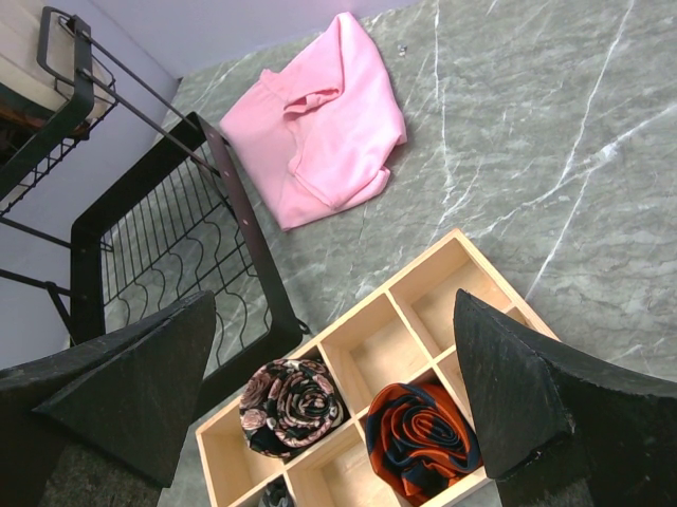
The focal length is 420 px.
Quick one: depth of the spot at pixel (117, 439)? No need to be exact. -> ~9 centimeters
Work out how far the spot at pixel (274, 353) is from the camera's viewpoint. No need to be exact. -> ~40 centimeters
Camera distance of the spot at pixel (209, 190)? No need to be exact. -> ~59 centimeters
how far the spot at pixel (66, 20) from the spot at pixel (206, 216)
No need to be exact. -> ~26 centimeters
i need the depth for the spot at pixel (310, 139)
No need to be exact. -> ~52 centimeters
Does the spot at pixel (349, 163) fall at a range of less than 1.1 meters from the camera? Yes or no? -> Yes
